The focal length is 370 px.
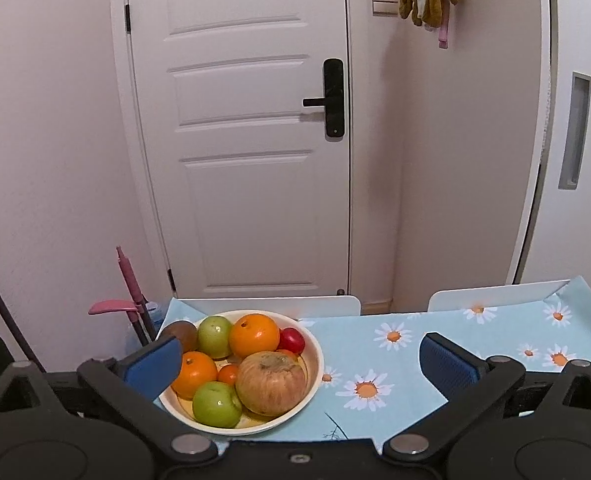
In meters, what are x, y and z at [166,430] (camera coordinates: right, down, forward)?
(-0.026, 0.037, 0.063)

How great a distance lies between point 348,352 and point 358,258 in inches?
40.91

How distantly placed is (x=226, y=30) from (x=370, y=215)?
86.2 cm

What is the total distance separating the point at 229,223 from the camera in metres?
1.419

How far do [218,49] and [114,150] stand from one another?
0.501 metres

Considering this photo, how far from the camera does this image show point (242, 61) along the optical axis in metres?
1.143

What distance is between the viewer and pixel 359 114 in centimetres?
121.7

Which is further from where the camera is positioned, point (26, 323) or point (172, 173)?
point (172, 173)

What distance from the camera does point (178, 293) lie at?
1581 millimetres

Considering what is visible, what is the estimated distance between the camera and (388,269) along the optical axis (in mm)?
1513

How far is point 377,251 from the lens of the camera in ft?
4.818

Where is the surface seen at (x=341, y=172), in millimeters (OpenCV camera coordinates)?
(167, -243, 1316)

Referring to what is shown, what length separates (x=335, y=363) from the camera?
1.463 feet

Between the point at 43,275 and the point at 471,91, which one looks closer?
the point at 471,91

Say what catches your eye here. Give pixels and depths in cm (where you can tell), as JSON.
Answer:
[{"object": "big russet apple", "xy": [272, 382], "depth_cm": 33.8}, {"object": "cream bowl", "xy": [312, 370]}, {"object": "door", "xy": [245, 109], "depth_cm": 122.0}, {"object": "red fruit", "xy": [292, 340], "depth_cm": 43.9}]

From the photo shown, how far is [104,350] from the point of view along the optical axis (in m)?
1.047

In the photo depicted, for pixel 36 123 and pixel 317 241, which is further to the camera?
pixel 317 241

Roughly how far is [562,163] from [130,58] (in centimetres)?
131.7
